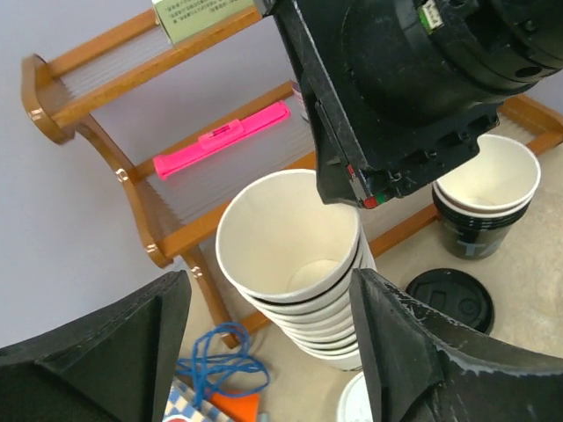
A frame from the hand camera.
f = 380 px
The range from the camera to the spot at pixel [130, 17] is 0.378 m.
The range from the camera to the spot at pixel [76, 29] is 0.347 m.
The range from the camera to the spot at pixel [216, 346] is 0.447 m.
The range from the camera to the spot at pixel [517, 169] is 0.346 m.
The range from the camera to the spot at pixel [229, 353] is 0.435 m.
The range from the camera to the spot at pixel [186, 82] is 0.423 m.
